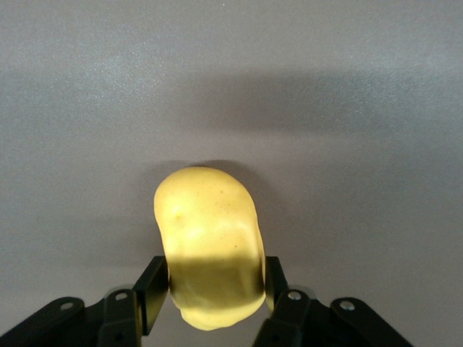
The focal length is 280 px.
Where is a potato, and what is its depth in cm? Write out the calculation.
Position in the image: (205, 210)
Edge pixels: (196, 167), (228, 326)
Span in pixels = √((228 − 196)² + (326 − 167)²) = 162 px
Actual span ≈ 8.5 cm
Distance = focal length × actual span / span in pixels = 280 × 8.5 / 162 = 14.7 cm
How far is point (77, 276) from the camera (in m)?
0.18
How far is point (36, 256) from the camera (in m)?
0.18
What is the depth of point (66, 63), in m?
0.14
